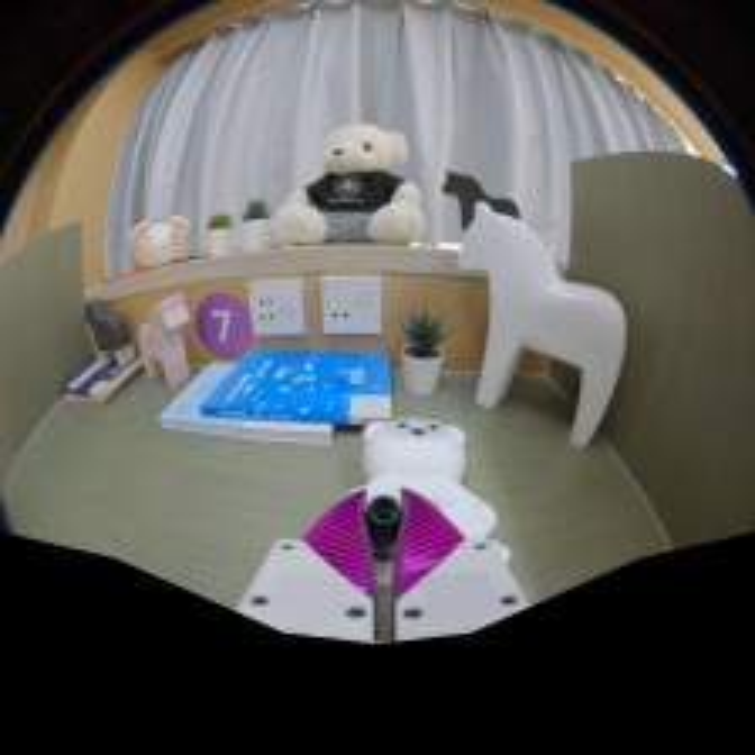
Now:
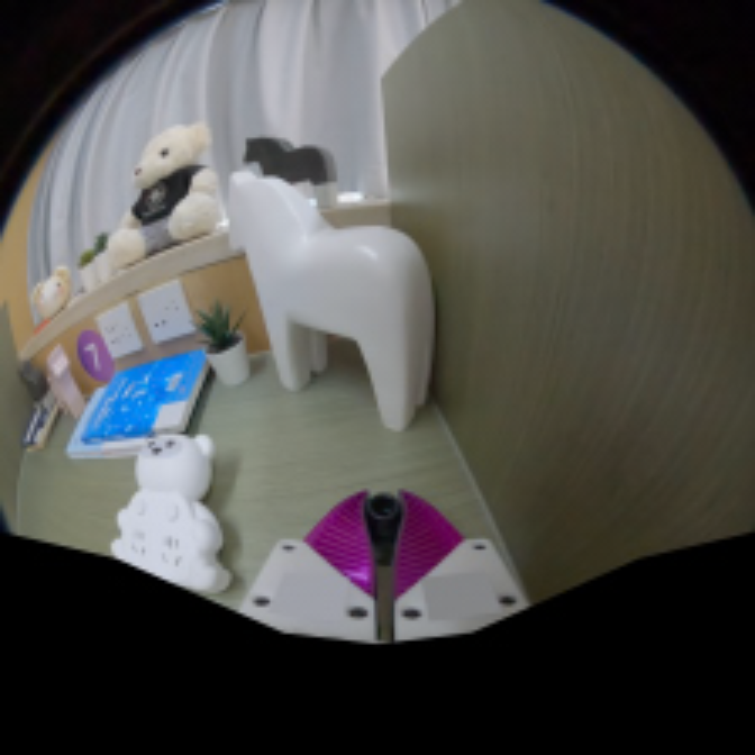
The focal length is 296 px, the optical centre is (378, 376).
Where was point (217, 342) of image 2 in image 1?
[422, 348]
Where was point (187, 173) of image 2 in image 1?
[386, 177]
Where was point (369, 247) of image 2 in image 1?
[606, 304]
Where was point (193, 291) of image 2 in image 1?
[389, 294]
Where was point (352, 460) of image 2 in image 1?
[558, 464]
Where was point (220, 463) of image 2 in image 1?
hidden
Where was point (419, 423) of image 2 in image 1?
[593, 443]
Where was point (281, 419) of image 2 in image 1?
[486, 429]
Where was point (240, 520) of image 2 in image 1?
hidden
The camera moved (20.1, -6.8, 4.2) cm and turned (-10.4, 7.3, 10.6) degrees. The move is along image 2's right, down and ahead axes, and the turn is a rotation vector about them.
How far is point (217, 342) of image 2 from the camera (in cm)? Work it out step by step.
In image 1: (422, 348)
Lens distortion: too large to triangulate
Estimated depth ≈ 34.7 cm
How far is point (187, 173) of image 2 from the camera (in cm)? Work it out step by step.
In image 1: (386, 177)
Lens distortion: too large to triangulate
Estimated depth ≈ 29.6 cm
